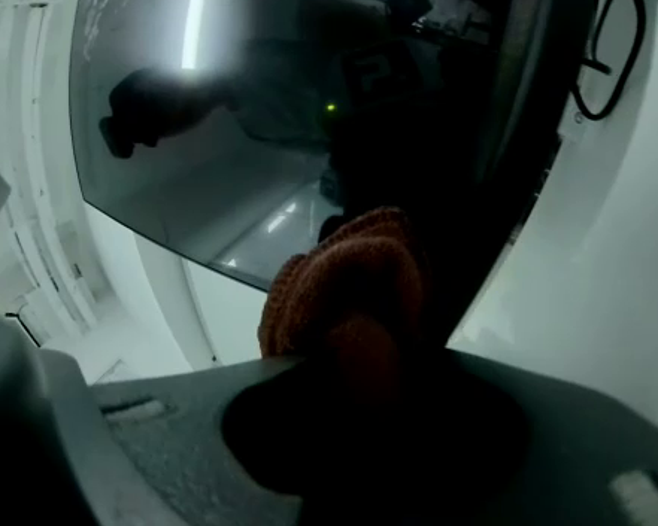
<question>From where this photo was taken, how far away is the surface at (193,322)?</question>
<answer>116.3 centimetres</answer>
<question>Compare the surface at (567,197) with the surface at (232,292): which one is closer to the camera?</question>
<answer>the surface at (567,197)</answer>
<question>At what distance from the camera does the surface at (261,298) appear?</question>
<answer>78.5 centimetres</answer>
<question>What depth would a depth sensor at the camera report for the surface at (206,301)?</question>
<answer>100.9 centimetres</answer>
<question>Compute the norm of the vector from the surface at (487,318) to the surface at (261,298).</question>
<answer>69.8 centimetres</answer>
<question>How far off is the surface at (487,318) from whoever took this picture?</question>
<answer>22.6 centimetres</answer>
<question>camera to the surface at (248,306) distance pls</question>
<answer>85.2 centimetres</answer>
